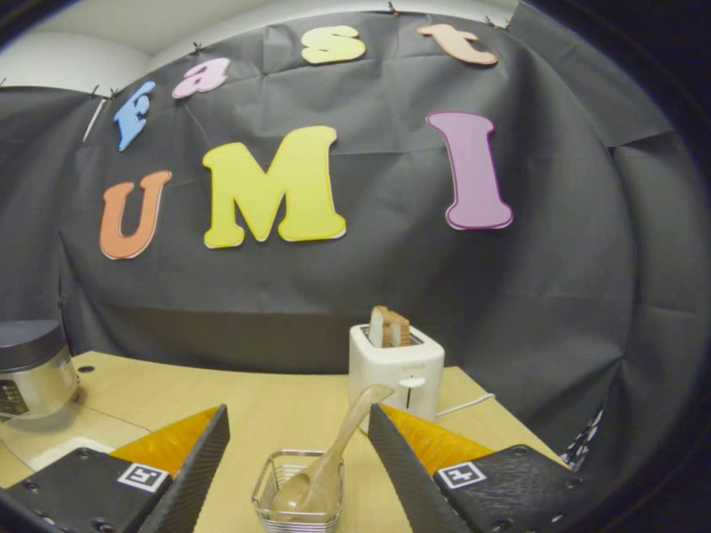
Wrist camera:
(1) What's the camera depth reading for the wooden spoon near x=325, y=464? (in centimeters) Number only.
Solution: 19.4
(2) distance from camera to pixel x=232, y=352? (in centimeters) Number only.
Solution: 64.5
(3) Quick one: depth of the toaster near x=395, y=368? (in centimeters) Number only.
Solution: 36.7
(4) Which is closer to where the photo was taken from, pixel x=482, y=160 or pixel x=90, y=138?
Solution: pixel x=482, y=160
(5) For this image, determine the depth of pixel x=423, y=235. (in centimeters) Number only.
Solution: 60.2
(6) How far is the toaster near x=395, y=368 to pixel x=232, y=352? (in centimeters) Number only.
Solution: 46.8
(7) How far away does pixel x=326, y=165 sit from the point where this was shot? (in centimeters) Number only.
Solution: 62.7
